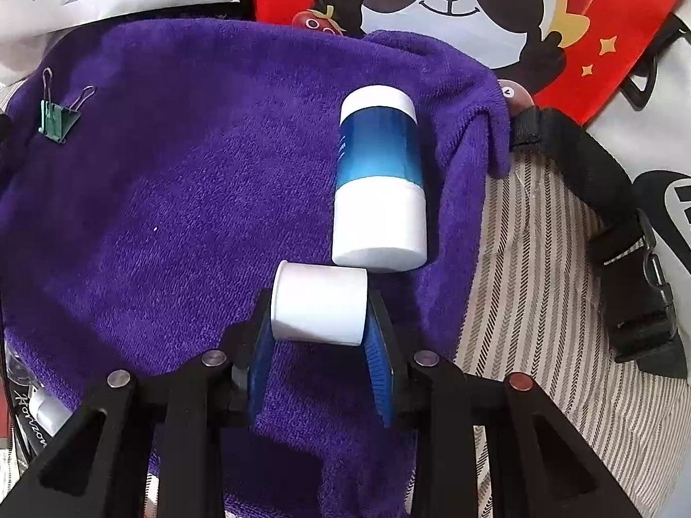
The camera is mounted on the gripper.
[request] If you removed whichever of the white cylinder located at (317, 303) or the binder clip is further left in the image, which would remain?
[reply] the white cylinder
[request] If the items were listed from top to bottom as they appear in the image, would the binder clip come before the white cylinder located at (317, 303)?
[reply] yes
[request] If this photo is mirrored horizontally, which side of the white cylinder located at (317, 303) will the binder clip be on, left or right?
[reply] right
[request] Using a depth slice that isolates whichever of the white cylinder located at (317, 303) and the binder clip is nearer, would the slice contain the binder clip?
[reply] no
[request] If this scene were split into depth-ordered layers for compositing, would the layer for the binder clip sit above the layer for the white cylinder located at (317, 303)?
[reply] no
